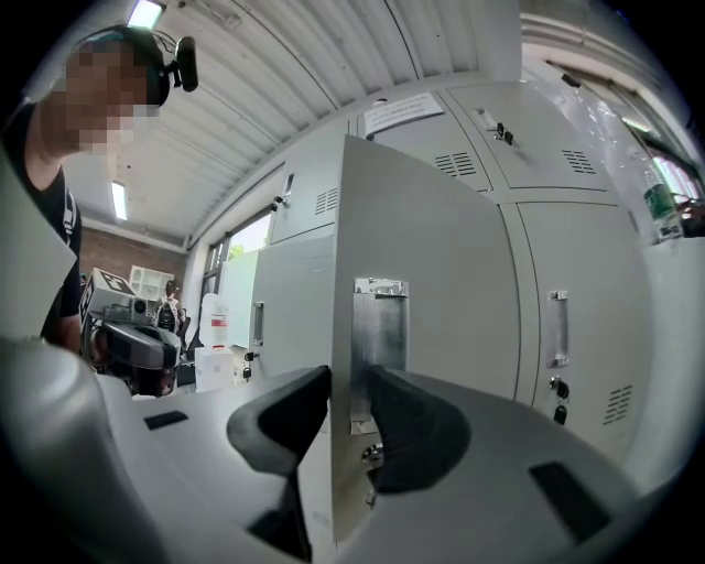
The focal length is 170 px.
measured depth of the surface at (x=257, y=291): 15.9 inches
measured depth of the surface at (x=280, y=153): 52.2 inches
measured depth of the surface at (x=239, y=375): 51.3 inches
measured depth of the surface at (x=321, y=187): 15.8 inches
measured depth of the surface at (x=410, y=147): 11.6 inches
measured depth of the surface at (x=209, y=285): 106.0 inches
